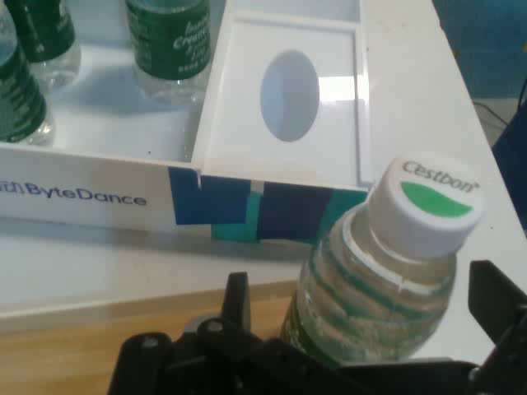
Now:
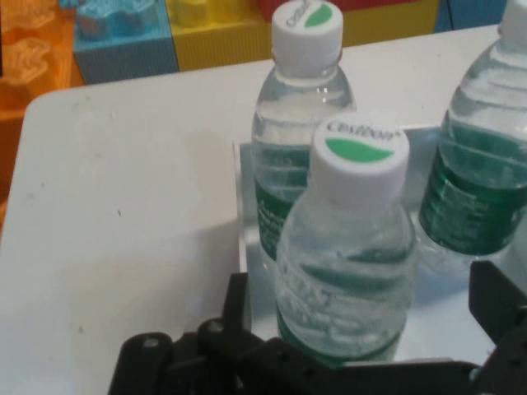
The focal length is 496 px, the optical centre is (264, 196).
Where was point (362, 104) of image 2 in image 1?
out of view
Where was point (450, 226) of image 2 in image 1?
[137, 48]
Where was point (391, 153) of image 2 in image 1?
moved
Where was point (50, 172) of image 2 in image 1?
out of view
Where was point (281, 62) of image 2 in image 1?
out of view
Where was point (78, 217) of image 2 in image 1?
out of view
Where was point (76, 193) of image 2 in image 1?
out of view
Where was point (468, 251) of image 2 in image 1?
[154, 74]
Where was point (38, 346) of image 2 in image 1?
out of view
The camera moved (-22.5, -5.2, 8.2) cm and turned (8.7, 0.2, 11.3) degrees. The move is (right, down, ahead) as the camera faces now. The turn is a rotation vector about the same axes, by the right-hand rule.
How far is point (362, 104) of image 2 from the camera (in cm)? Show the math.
Same point in image 1: out of view, so can't triangulate
Depth by eye ~ 48.7 cm
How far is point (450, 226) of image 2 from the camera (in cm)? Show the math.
Same point in image 1: (137, 48)
Lens distortion: small
Corrected for the turn = (137, 48) rotated by (-8.7, -0.2, -11.3) degrees = (120, 153)
Shift in x = 120 - 450 = -330 px
Pixels from centre = 120 - 264 = -144 px
Depth = (focal length * move right - pixels from centre * move ahead) / shift = (496 * (-22.5) - (-144) * 8.2) / (-330) = (-11160 - (-1180.8)) / (-330) = -9979.2 / (-330) = 30.2 cm
